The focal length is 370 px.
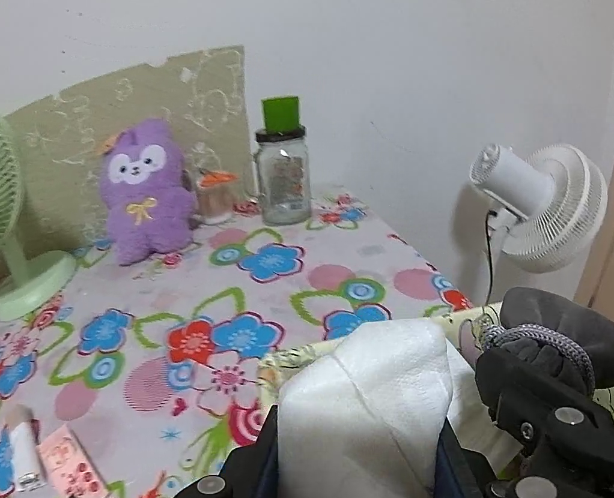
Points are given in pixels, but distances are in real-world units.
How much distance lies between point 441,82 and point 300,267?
503 millimetres

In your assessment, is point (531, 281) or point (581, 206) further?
point (531, 281)

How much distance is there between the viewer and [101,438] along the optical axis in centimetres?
24.4

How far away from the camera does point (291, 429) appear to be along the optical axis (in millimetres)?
88

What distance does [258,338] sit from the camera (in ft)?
1.11

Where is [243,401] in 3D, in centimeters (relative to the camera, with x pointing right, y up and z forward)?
(-5.3, -11.8, 27.2)

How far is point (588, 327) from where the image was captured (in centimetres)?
10.2

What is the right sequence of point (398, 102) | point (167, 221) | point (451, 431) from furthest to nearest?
point (398, 102) → point (167, 221) → point (451, 431)

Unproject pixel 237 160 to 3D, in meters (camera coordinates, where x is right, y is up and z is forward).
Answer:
(-0.123, 0.158, 0.632)

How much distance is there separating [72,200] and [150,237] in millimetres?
221

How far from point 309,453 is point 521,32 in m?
0.92

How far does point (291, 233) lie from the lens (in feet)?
1.73

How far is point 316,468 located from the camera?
0.08 metres

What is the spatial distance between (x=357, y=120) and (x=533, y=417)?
0.65 metres

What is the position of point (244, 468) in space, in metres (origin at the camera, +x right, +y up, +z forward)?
(-0.017, -0.052, 0.078)

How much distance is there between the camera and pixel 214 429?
24.9cm

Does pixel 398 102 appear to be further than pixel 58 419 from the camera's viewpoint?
Yes

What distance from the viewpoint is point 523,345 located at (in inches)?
4.04

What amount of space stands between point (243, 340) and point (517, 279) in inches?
39.35

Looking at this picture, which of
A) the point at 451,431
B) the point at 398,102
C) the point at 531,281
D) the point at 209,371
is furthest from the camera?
the point at 531,281

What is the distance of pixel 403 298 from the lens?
1.220 feet

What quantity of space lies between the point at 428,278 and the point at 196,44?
50.8 cm

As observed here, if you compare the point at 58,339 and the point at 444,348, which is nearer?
the point at 444,348
